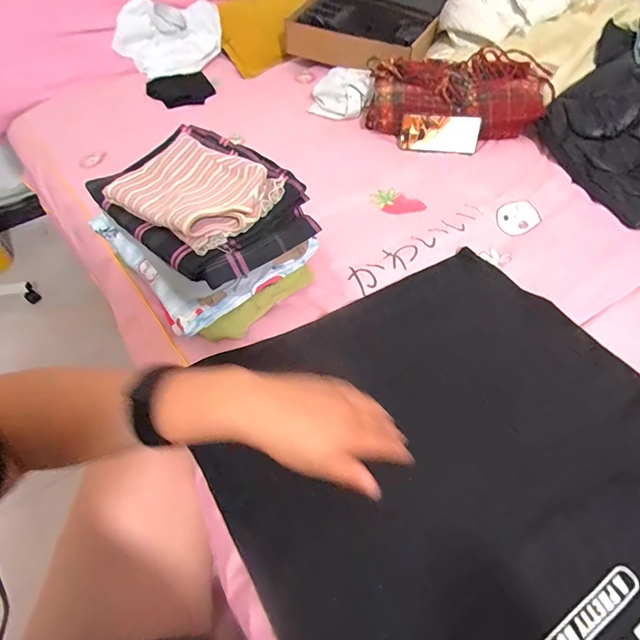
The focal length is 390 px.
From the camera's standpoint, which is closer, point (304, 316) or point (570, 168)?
point (304, 316)

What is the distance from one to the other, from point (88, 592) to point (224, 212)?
0.410 meters

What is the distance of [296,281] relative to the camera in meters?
0.569

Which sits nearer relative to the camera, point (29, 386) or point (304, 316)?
point (29, 386)

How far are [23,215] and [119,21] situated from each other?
36.36 inches

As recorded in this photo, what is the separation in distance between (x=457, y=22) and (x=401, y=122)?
38.9 centimetres

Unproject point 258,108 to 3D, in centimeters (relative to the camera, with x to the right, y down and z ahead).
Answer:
(-16.3, -55.8, 103.7)

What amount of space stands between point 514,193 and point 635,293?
10.35 inches

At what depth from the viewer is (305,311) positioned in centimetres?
55.2

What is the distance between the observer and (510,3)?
0.968 m

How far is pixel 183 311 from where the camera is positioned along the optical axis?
0.486 metres

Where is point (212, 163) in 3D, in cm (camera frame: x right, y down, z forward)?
(-13.9, -20.2, 50.8)

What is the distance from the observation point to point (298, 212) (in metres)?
0.511

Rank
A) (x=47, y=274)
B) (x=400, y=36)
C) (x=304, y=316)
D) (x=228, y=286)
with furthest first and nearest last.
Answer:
(x=47, y=274) → (x=400, y=36) → (x=304, y=316) → (x=228, y=286)

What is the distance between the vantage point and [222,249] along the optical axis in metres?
0.453

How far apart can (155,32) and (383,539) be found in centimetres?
131.1

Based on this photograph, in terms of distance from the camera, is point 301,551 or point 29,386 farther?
point 301,551

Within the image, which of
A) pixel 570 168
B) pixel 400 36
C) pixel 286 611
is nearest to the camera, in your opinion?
pixel 286 611

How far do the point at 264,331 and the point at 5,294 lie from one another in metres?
1.195

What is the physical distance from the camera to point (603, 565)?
0.347m

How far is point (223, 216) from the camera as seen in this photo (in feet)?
1.482

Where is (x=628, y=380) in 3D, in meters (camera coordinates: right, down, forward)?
(0.345, 0.068, 0.439)

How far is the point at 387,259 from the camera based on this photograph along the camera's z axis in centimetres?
60.0
